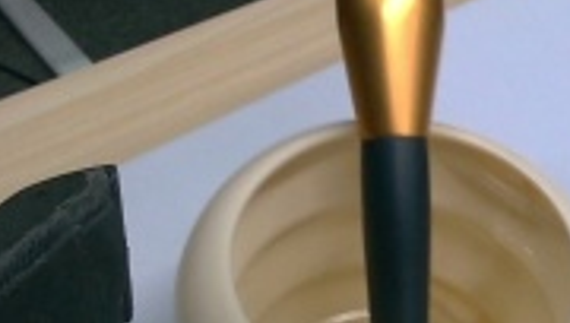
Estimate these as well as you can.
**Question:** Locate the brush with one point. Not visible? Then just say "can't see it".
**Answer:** x=391, y=39

